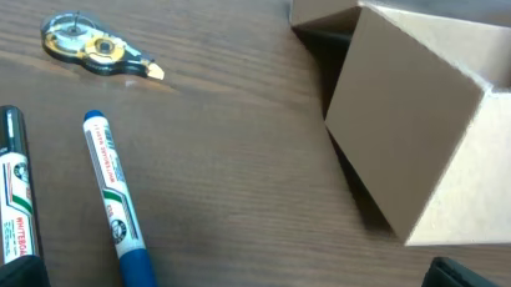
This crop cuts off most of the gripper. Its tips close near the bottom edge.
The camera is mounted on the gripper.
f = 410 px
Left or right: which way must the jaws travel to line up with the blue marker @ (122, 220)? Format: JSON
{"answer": "left"}
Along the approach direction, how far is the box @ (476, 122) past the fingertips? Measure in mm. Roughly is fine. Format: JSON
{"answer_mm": 95}
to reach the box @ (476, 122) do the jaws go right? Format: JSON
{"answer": true}
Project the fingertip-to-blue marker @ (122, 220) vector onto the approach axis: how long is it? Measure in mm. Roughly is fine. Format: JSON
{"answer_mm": 103}
